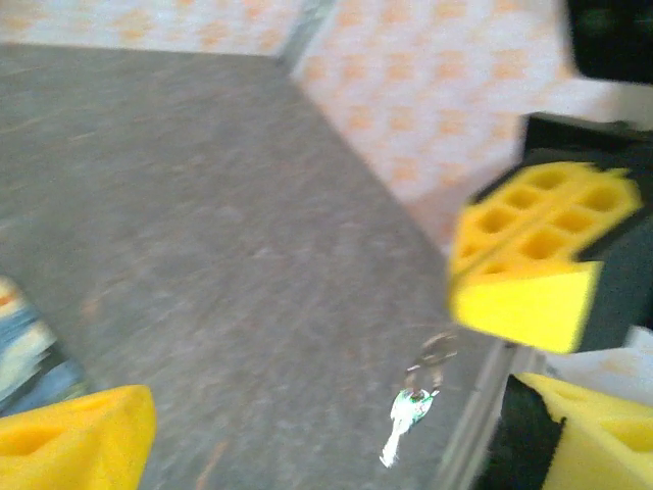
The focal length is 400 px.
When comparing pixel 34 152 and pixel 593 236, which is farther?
pixel 34 152

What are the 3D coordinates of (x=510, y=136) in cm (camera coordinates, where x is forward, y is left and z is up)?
(65.8, -31.2, 18.1)

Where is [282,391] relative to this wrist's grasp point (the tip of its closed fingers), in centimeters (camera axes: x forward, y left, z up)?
(31.8, 4.2, -11.5)

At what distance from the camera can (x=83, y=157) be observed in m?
0.44

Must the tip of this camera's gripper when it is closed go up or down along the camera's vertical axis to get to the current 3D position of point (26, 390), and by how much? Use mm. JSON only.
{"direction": "down", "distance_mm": 51}

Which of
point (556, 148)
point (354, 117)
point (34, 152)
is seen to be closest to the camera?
point (556, 148)

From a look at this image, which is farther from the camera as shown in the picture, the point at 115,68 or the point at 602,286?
the point at 115,68

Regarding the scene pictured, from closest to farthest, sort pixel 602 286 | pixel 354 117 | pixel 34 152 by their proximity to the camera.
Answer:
pixel 602 286, pixel 34 152, pixel 354 117

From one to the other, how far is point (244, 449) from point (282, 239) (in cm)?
26.3

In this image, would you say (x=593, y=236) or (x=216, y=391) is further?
(x=216, y=391)

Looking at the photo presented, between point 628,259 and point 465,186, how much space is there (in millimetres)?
646

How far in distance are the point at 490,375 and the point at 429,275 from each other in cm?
18.3

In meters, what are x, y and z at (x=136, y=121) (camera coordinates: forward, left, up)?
(0.511, 0.238, 0.159)

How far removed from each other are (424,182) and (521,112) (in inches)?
7.94

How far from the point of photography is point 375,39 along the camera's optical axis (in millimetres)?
739

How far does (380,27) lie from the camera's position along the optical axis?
72.7cm

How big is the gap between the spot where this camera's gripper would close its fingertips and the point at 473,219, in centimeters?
8.2

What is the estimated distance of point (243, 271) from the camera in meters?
0.47

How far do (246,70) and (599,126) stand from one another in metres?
0.69

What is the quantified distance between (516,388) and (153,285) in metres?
0.38

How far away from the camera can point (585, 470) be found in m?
0.06

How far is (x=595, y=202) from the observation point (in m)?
0.13

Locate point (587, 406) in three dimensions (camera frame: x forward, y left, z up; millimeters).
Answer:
(72, -48, -29)

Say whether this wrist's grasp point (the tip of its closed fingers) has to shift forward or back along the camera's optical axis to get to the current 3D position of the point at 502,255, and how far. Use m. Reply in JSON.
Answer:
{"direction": "forward", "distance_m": 0.030}

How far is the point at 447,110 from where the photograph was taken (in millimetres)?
705

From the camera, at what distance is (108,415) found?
0.248 ft

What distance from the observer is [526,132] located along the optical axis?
174 millimetres
